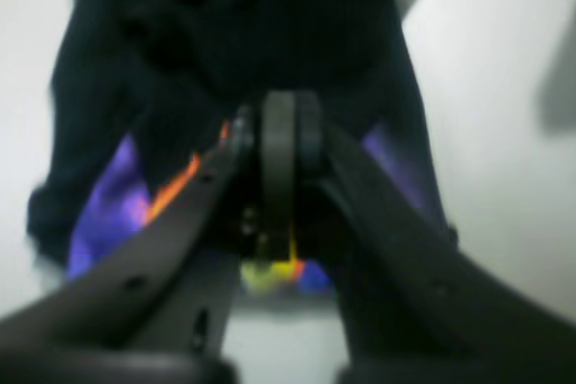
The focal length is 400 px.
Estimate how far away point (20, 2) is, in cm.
25.8
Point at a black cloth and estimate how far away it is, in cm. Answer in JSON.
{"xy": [184, 44], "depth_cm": 25.4}
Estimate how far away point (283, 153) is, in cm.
9.2
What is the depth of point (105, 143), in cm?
24.4
